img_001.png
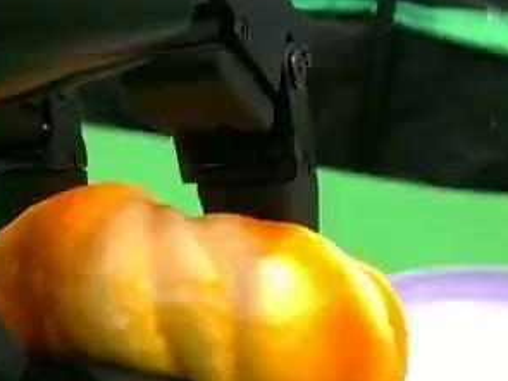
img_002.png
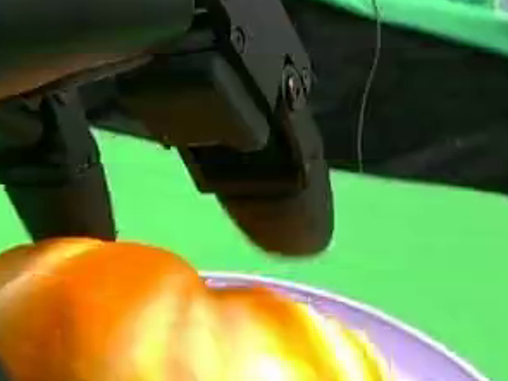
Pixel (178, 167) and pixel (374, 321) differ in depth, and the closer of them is pixel (374, 321).
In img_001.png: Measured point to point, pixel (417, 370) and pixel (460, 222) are 22 cm apart.
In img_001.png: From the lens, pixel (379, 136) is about 98 cm away.
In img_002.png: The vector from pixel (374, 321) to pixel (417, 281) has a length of 10 cm.
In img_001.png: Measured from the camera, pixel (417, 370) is 28 cm away.
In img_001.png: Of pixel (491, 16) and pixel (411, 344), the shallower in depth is pixel (411, 344).
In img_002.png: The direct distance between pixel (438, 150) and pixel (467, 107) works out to 7 cm.
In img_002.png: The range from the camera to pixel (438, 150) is 94 cm.
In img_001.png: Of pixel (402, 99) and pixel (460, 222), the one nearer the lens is pixel (460, 222).
